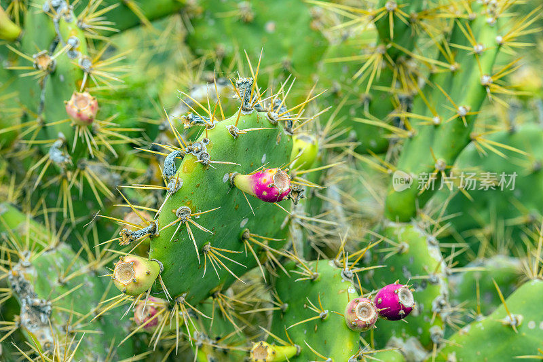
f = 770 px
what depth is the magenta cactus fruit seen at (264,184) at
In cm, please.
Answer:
69.6 cm.
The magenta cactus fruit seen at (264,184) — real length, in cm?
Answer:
5.6 cm.
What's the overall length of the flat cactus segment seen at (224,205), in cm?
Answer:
19.9 cm.
